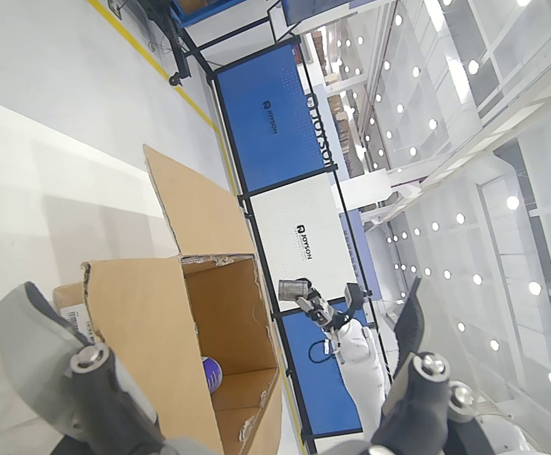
Of the spot at (446,214) and the box at pixel (148,321), the one nearer the lens is the box at pixel (148,321).
Comparing the spot at (153,117) and the spot at (548,10), the smaller distance from the camera belongs to the spot at (153,117).
By my estimate, the spot at (39,214) is 0.33 meters from the camera.
The camera's distance to the spot at (303,392) comes out to 3.11 meters.
The camera's distance to the spot at (347,141) comes out to 6.80 meters.
The camera is separated from the spot at (287,318) by 3.25 meters.
A string stretched from the box at pixel (148,321) to the spot at (153,117) would measure 2.18 meters.
